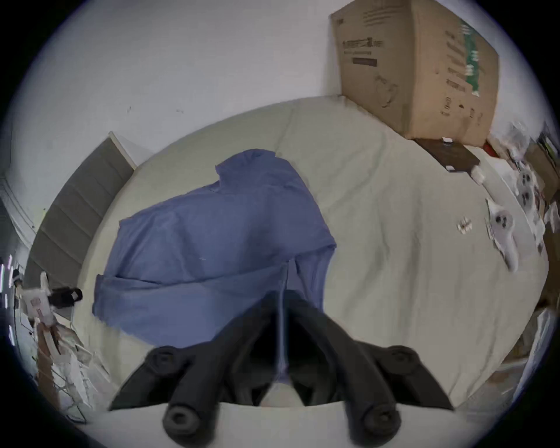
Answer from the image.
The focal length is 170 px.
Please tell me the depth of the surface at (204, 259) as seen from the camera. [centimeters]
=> 25.6
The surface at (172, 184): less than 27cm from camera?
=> No
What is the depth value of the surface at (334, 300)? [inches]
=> 7.1
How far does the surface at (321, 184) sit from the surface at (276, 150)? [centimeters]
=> 18.3
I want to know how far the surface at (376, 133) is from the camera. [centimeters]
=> 38.4
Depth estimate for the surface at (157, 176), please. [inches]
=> 22.1
